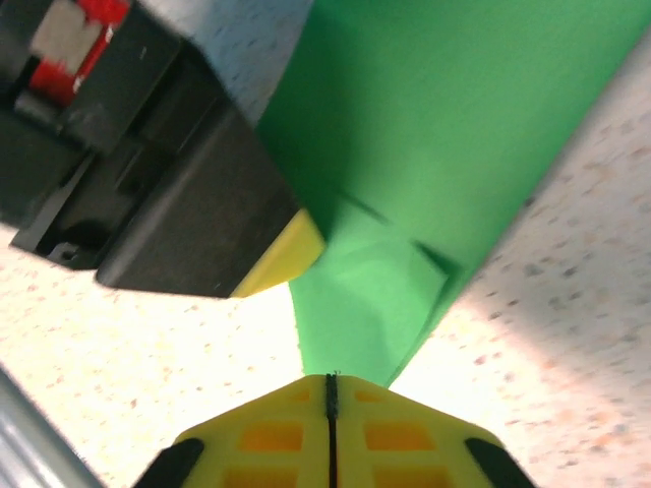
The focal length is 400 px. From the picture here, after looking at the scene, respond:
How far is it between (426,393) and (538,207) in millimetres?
74

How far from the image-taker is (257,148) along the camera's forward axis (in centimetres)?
9.9

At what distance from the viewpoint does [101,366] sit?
0.717ft

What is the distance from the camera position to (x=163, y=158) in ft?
0.315

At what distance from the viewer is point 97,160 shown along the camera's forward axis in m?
0.091

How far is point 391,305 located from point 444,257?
0.026 meters

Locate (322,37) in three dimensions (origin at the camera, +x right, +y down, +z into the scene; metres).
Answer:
(-0.001, -0.076, 0.142)

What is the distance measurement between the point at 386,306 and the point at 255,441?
0.270 feet

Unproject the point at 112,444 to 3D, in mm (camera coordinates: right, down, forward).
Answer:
(-121, 111, 222)

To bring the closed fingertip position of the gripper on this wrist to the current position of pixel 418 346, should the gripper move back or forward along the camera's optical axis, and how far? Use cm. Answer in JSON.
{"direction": "forward", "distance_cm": 4.7}

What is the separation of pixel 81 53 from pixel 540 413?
5.93 inches

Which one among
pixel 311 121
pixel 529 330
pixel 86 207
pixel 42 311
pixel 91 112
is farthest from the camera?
pixel 42 311

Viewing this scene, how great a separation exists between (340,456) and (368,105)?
11.4cm

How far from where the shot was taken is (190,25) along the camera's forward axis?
16.7 centimetres

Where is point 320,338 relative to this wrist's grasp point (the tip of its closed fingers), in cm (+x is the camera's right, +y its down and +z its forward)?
(-0.4, 0.1, 6.4)

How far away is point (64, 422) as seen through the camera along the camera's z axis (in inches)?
9.44

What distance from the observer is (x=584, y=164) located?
114 millimetres

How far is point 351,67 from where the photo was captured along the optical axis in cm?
13.9

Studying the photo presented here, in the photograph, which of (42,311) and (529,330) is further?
(42,311)

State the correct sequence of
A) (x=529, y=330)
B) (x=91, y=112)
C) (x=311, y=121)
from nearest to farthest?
1. (x=91, y=112)
2. (x=529, y=330)
3. (x=311, y=121)

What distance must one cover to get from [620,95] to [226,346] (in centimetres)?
16.8

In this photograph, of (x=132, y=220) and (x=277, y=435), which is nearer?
(x=277, y=435)

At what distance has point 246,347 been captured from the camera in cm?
17.3

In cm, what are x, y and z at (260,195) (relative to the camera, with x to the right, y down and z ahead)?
(-1.8, -1.4, 10.6)

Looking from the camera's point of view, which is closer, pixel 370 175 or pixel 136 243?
pixel 136 243

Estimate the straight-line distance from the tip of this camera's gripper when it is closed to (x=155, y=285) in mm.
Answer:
55

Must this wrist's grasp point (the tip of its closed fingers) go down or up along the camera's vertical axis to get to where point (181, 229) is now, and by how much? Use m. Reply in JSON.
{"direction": "up", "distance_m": 0.039}
